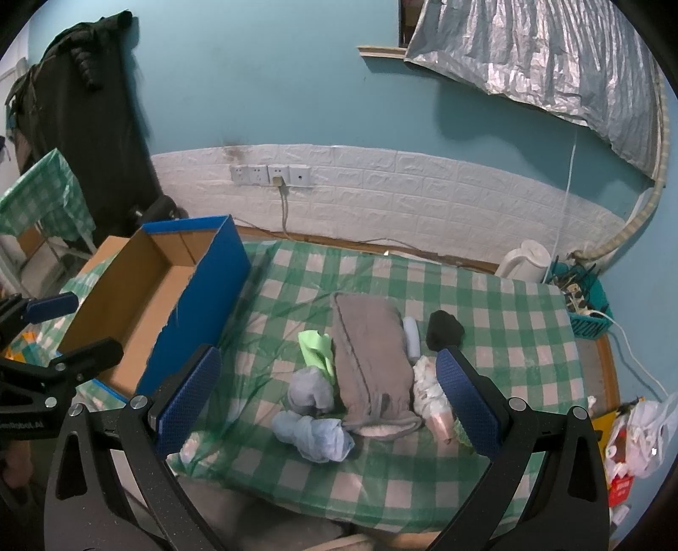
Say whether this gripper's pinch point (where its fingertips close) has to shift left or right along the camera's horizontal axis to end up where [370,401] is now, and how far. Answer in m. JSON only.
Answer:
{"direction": "right", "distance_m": 0.046}

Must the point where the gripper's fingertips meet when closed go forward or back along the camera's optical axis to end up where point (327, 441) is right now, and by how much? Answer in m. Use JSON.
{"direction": "forward", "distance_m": 0.099}

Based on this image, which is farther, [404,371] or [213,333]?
[213,333]

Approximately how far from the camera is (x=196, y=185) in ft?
3.343

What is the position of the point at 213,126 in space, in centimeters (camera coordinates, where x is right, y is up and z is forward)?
(-42.3, 54.8, 79.3)

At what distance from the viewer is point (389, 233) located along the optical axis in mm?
938

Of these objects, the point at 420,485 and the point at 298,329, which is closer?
the point at 420,485

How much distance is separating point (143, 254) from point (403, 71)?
0.768 m

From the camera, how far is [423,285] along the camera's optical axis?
0.417 metres

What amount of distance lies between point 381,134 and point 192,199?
89.7 cm

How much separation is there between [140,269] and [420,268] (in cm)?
53.0

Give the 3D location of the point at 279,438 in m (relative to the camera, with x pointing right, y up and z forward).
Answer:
(-0.055, -0.187, 0.254)

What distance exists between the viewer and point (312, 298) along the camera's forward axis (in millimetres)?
411

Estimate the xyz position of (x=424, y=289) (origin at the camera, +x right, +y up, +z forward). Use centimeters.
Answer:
(16.0, -2.5, 41.2)

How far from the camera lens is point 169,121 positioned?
2.621ft

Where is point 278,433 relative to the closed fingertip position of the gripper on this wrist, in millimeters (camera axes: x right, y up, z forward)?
(-57, -143, 124)

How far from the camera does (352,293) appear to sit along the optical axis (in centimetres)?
38.4

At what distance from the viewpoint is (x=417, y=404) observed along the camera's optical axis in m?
0.274

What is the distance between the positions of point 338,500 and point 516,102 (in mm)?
835

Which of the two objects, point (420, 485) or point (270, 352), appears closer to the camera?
point (420, 485)

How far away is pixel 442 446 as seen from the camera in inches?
9.80

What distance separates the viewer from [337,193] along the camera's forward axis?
884 millimetres

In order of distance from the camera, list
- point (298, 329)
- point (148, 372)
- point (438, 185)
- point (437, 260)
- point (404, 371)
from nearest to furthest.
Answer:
1. point (148, 372)
2. point (404, 371)
3. point (298, 329)
4. point (438, 185)
5. point (437, 260)

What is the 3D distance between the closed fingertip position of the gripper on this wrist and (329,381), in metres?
0.198

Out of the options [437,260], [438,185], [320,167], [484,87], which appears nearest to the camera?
[484,87]

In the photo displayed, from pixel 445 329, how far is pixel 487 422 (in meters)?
0.290

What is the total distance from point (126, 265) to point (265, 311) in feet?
0.962
